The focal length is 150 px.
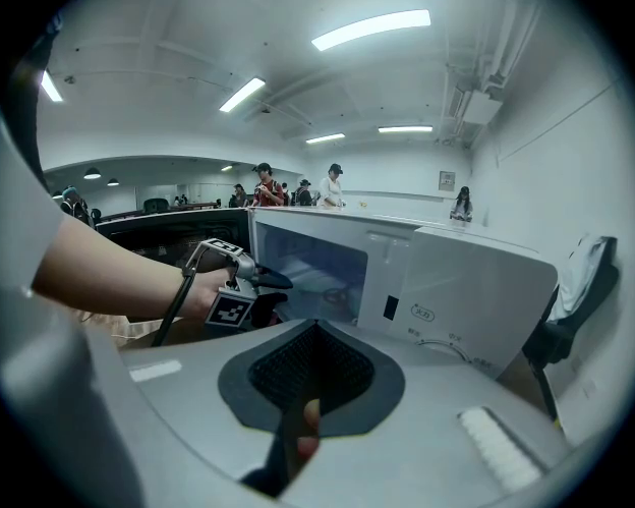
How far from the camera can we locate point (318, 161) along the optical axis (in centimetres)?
505.4

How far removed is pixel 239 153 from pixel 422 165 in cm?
510.9

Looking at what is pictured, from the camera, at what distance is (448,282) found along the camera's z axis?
0.210 feet

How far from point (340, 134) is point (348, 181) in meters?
1.527

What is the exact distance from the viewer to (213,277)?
7.97 inches

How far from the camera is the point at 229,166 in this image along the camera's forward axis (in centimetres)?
444.7

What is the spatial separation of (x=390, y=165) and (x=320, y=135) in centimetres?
231.9

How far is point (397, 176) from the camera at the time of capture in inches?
149.74

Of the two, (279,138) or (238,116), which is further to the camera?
(279,138)

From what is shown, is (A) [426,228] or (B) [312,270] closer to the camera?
(A) [426,228]

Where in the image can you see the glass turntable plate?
(328,291)

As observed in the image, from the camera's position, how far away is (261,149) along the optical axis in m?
3.959

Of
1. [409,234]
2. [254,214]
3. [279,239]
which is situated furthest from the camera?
[279,239]

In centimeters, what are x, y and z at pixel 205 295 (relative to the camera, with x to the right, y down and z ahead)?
(-15.2, 5.8, 18.0)

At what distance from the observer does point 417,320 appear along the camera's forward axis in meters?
0.080

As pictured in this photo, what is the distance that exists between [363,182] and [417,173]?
161.1cm

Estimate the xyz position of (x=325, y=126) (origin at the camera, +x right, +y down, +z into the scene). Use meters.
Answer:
(0.211, -3.746, 3.730)

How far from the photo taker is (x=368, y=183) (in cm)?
432.0

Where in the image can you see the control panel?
(481, 287)
